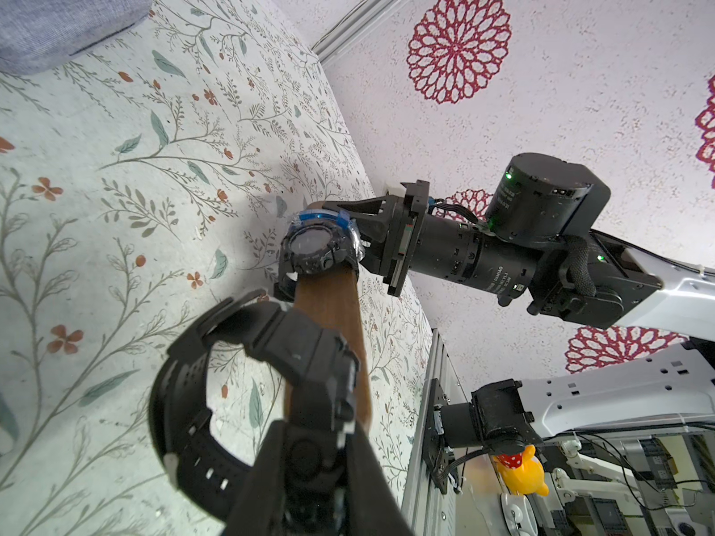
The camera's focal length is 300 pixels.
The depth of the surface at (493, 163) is 74 centimeters.
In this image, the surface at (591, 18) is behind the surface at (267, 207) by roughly 35 centimeters.
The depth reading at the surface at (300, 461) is 7 centimeters.
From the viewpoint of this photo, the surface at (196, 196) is 22 centimeters away.
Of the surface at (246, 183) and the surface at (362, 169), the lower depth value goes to the surface at (246, 183).
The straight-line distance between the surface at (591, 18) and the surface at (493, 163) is 28 centimeters.
